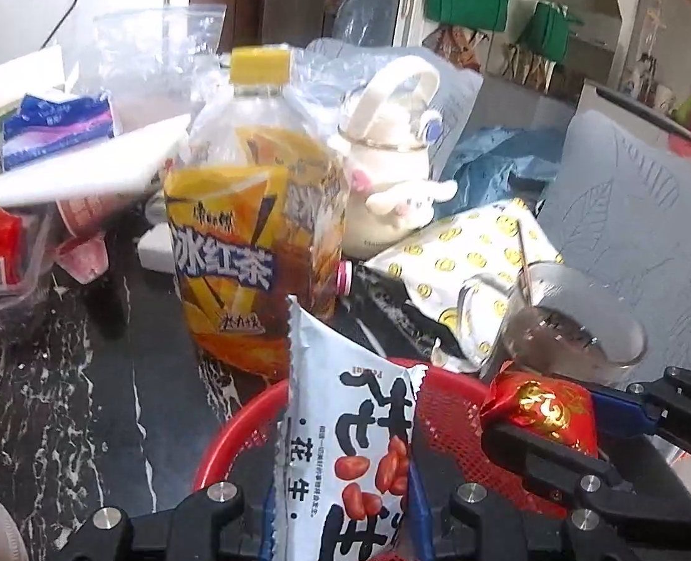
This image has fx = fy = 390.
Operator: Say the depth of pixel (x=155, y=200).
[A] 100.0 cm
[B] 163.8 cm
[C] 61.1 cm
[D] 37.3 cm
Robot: [D] 37.3 cm
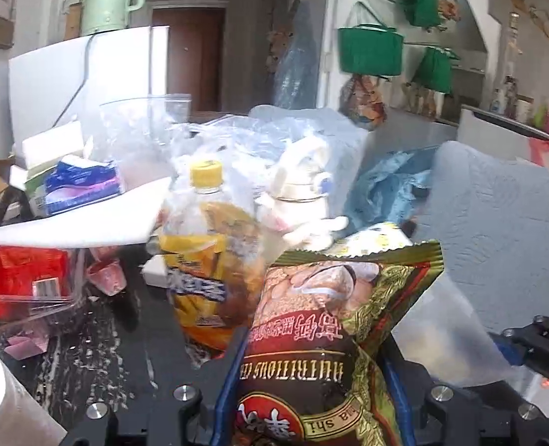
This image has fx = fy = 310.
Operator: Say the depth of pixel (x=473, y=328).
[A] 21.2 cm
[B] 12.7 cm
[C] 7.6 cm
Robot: [B] 12.7 cm
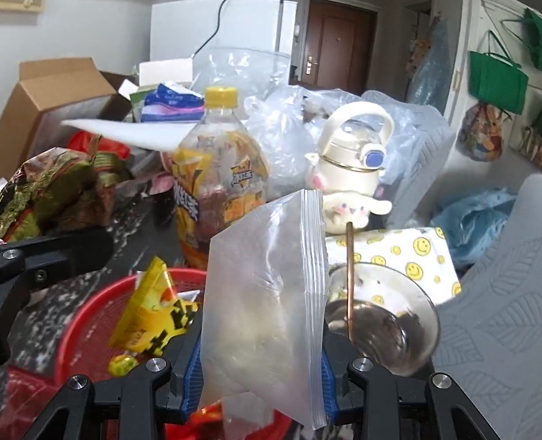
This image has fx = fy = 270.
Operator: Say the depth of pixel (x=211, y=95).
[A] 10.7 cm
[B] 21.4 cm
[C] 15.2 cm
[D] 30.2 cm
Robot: [B] 21.4 cm
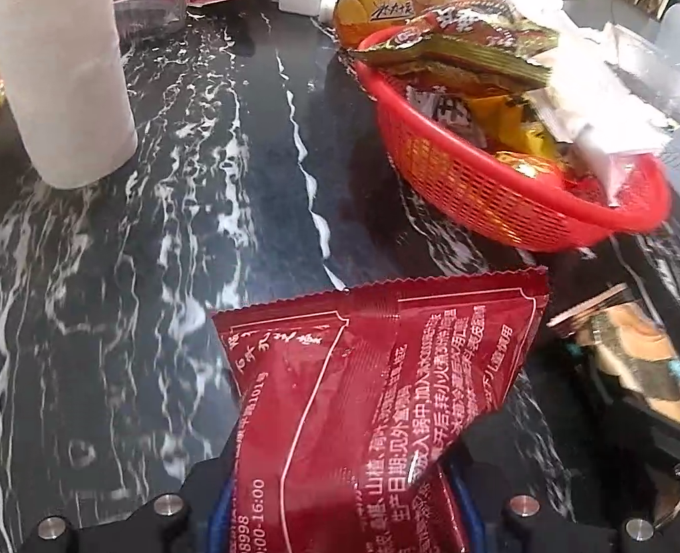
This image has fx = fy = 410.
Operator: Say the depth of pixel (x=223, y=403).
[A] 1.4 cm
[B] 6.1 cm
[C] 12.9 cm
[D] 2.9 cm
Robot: [C] 12.9 cm
